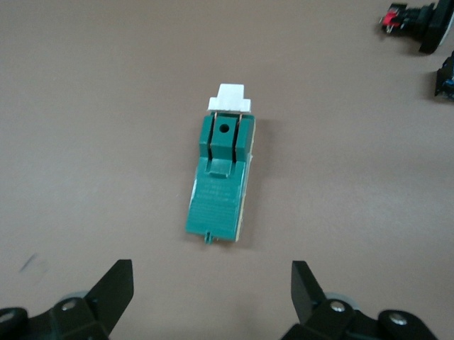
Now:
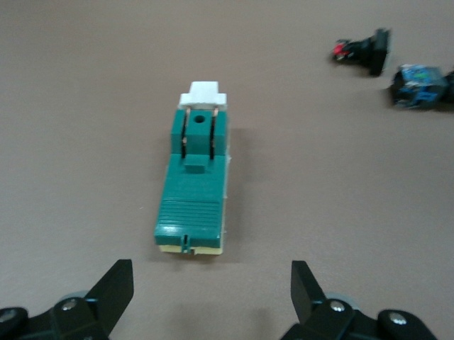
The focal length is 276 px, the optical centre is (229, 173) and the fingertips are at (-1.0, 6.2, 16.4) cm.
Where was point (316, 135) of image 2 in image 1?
[341, 130]
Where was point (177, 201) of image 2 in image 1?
[203, 203]
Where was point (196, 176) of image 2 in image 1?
[219, 181]
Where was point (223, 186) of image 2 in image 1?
[242, 189]
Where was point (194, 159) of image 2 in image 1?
[219, 164]
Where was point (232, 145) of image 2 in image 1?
[256, 140]
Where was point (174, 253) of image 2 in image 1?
[201, 236]
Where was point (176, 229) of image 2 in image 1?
[201, 226]
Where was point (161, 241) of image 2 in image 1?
[189, 232]
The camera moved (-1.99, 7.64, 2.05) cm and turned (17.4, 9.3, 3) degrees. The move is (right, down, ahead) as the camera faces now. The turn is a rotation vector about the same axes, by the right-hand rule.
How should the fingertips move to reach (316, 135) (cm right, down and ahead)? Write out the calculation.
Match in image 1: (341, 130)
Lens distortion: small
Without the rotation = (341, 130) rotated by (-17.4, -9.3, -3) degrees = (291, 210)
Disparity in y = 210 - 135 = 75 px
Pixels from centre = 210 - 173 = 37 px
Depth = (focal length * move down - pixels from centre * move ahead) / disparity = (276 * 7.64 - 37 * 2.05) / 75 = (2108.64 - 75.85) / 75 = 2032.79 / 75 = 27.1 cm
Right of the camera = (x - centre x) * depth / focal length = (316 - 229) * 27.1 / 276 = 8.5 cm
Down from the camera = (y - centre y) * depth / focal length = (135 - 173) * 27.1 / 276 = -3.7 cm
Offset = (right, down, depth) - fingertips = (8.5, -3.7, 27.1) - (-1.0, 6.2, 16.4) = (9.5, -9.9, 10.7) cm
Would the fingertips close on that exact spot? no
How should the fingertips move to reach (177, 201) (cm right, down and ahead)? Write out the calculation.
Match in image 1: (203, 203)
Lens distortion: small
Without the rotation = (203, 203) rotated by (-17.4, -9.3, -3) degrees = (156, 299)
Disparity in y = 299 - 201 = 98 px
Pixels from centre = 299 - 173 = 126 px
Depth = (focal length * move down - pixels from centre * move ahead) / disparity = (276 * 7.64 - 126 * 2.05) / 98 = (2108.64 - 258.3) / 98 = 1850.34 / 98 = 18.9 cm
Right of the camera = (x - centre x) * depth / focal length = (177 - 229) * 18.9 / 276 = -3.6 cm
Down from the camera = (y - centre y) * depth / focal length = (201 - 173) * 18.9 / 276 = 1.9 cm
Offset = (right, down, depth) - fingertips = (-3.6, 1.9, 18.9) - (-1.0, 6.2, 16.4) = (-2.6, -4.3, 2.5) cm
Would the fingertips close on that exact spot? no
